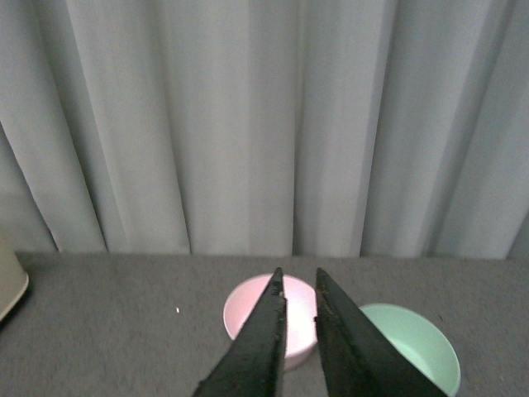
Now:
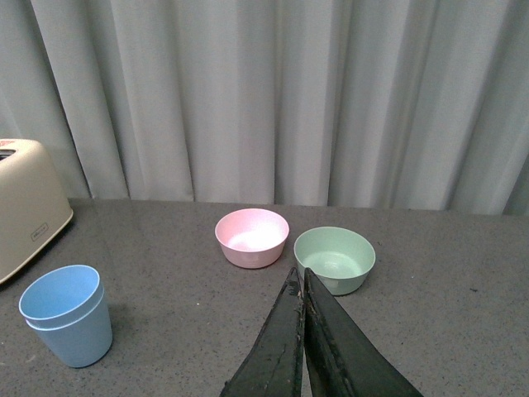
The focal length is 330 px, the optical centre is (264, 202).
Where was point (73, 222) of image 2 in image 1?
[29, 291]
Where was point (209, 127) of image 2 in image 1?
[209, 163]
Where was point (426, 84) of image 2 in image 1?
[493, 103]
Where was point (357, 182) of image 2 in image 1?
[397, 225]
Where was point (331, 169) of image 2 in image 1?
[366, 210]
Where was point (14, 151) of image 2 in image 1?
out of view
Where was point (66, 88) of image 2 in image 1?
[9, 116]
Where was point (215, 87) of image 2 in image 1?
[217, 112]
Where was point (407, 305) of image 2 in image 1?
out of view
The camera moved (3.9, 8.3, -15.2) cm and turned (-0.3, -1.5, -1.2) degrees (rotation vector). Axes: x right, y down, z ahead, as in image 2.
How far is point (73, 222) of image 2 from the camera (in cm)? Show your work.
Same point in image 1: (29, 291)
Lens distortion: small
Corrected for the turn = (29, 291) rotated by (0.3, 1.5, 1.2) degrees = (40, 283)
Disparity in y = 283 - 222 = 61 px
Pixels from centre = 283 - 202 = 81 px
Depth = (focal length * move down - pixels from centre * move ahead) / disparity = (330 * 8.3 - 81 * (-15.2)) / 61 = (2739 - (-1231.2)) / 61 = 3970.2 / 61 = 65.1 cm
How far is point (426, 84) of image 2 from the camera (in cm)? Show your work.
Same point in image 1: (493, 103)
Lens distortion: small
Corrected for the turn = (493, 103) rotated by (0.3, 1.5, 1.2) degrees = (509, 104)
Disparity in x = 509 - 426 = 83 px
Pixels from centre = 509 - 264 = 245 px
Depth = (focal length * move right - pixels from centre * move ahead) / disparity = (330 * 3.9 - 245 * (-15.2)) / 83 = (1287 - (-3724)) / 83 = 5011 / 83 = 60.4 cm
